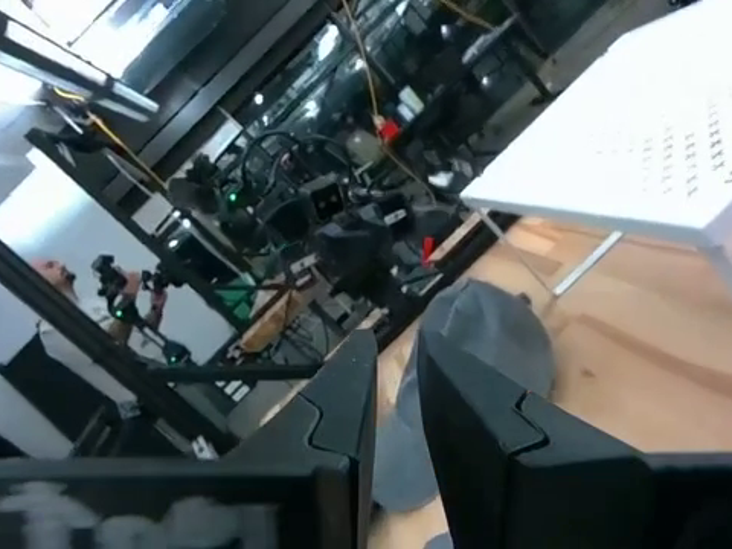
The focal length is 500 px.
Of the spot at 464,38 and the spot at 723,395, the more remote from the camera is the spot at 464,38.
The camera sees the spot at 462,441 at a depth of 7.7 cm.
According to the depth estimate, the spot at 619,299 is 46.3 cm from the camera.
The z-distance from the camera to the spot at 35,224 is 296.8 cm.
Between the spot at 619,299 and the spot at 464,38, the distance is 428.6 cm.
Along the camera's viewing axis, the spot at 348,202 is 65.4 cm out.
